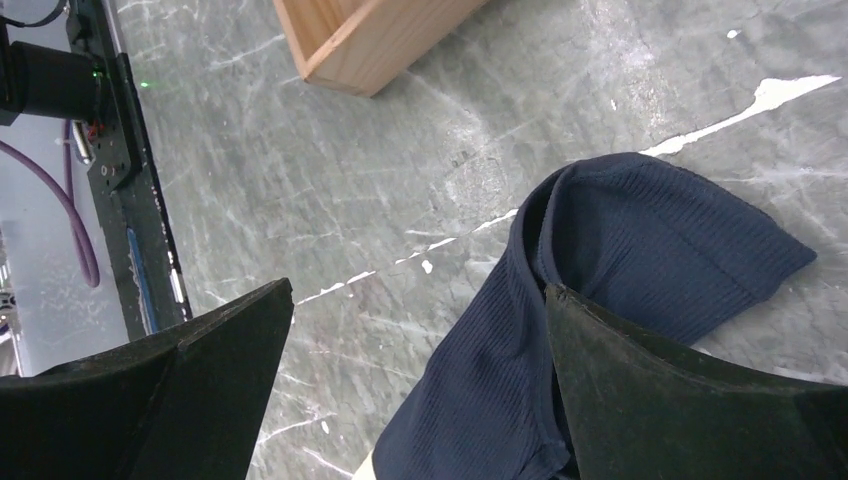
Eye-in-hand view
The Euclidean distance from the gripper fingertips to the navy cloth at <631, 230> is 0.087 meters.
